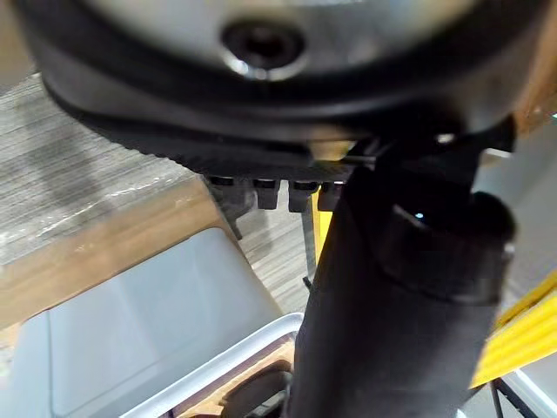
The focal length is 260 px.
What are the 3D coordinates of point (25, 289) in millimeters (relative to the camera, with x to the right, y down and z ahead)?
(-671, 165, 653)

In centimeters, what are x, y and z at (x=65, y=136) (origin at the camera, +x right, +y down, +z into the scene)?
(-47.8, -18.7, 55.1)

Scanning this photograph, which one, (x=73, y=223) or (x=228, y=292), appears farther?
(x=73, y=223)

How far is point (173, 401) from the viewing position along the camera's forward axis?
0.419 metres

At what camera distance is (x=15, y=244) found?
0.634 metres

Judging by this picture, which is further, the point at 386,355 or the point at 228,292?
the point at 228,292

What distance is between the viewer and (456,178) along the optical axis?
52mm

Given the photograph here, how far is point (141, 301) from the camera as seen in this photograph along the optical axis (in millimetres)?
559

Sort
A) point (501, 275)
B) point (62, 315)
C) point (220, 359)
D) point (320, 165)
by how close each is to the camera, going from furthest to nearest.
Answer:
point (62, 315) → point (220, 359) → point (320, 165) → point (501, 275)

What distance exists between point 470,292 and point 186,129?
61 millimetres

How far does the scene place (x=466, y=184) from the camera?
0.051 metres

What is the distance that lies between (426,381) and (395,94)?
0.055m

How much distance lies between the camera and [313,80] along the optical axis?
0.046 metres

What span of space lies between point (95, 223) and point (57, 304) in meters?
0.218

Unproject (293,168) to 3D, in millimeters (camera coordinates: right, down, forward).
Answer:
(1, -18, 83)

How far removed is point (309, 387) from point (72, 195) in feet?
2.595

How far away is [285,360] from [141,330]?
0.947 feet

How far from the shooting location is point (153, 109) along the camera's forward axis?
0.050 metres

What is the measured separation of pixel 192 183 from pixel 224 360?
0.478 metres

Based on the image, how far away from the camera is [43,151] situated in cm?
54.7

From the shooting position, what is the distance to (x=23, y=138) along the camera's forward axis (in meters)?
0.513

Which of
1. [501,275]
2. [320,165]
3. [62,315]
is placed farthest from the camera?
[62,315]

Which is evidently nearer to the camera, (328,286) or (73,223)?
(328,286)
